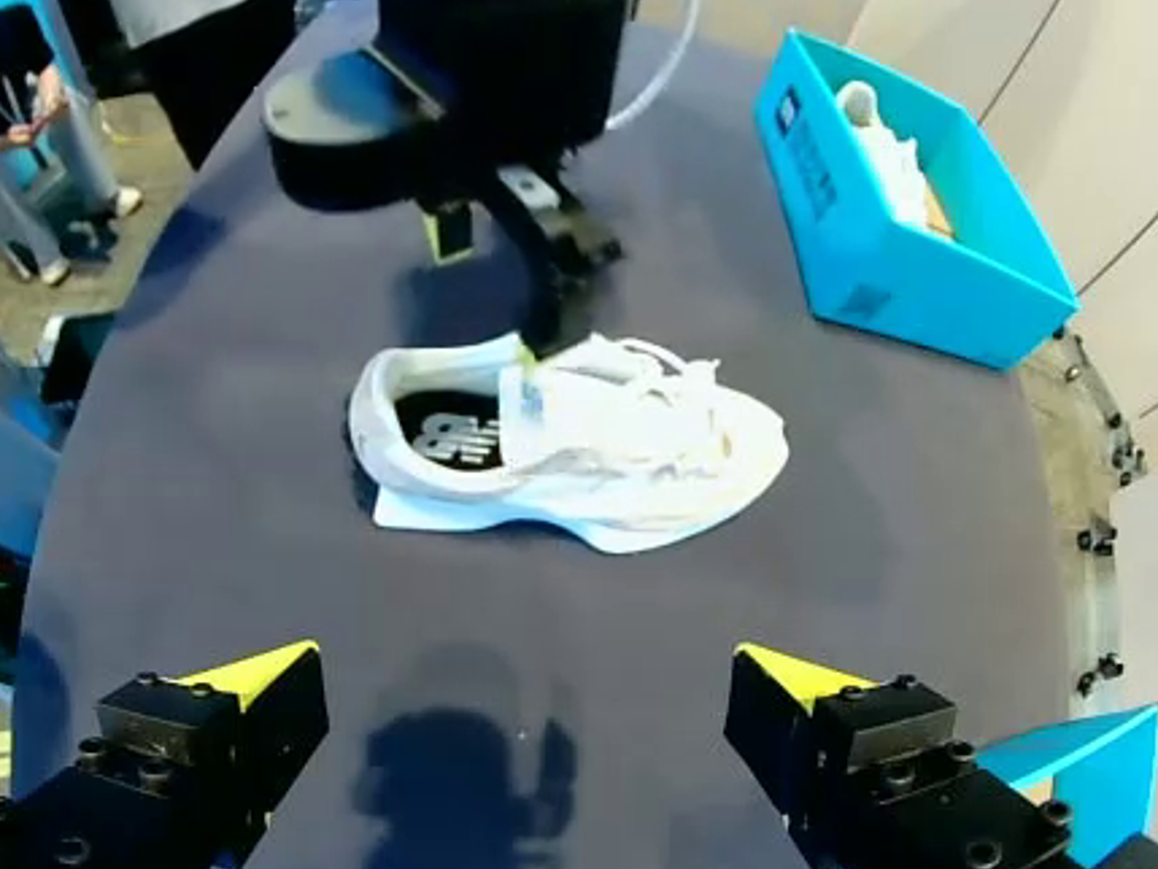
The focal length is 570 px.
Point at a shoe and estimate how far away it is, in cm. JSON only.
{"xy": [614, 443], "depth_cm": 29.9}
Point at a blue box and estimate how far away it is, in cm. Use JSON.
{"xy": [981, 295], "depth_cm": 40.1}
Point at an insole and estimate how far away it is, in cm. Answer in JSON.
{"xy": [446, 425], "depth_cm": 35.3}
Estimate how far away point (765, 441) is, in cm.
35.2
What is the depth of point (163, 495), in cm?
35.7
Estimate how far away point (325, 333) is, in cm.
42.4
